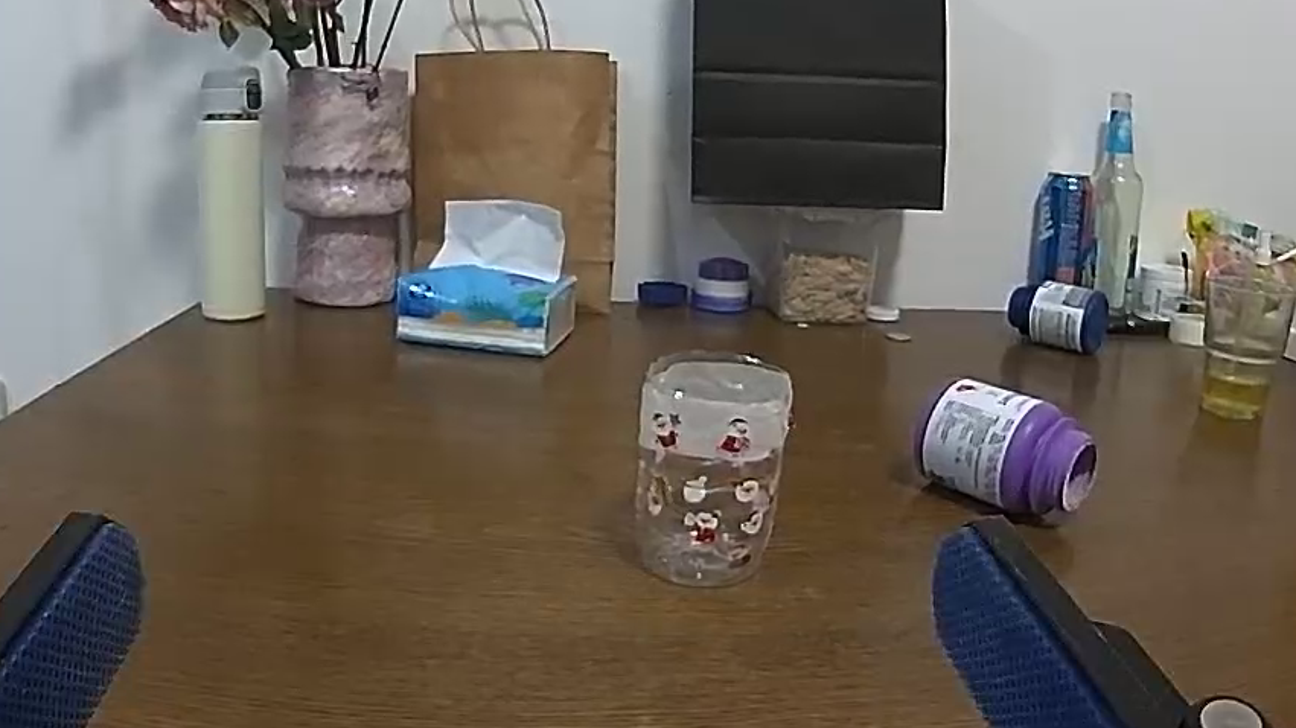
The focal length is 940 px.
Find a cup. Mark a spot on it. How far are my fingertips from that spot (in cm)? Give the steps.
Where the fingertips would meet: pixel (531, 491), depth ≈ 13.1 cm
Cup: pixel (713, 410), depth ≈ 37.2 cm
Forward = object depth - fingertip depth = 37.2 - 13.1 = 24.1 cm
Right of the fingertips ≈ 7.3 cm
Down from the fingertips ≈ 3.1 cm
Total distance = √(forward² + right² + down²) = √(24.1² + 7.3² + 3.1²) = 25.4 cm
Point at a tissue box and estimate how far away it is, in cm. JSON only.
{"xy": [468, 306], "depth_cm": 76.9}
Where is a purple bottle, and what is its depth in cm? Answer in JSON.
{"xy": [993, 445], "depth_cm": 44.6}
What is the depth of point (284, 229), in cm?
98.6
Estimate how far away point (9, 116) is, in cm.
101.9
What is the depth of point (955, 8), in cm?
95.4
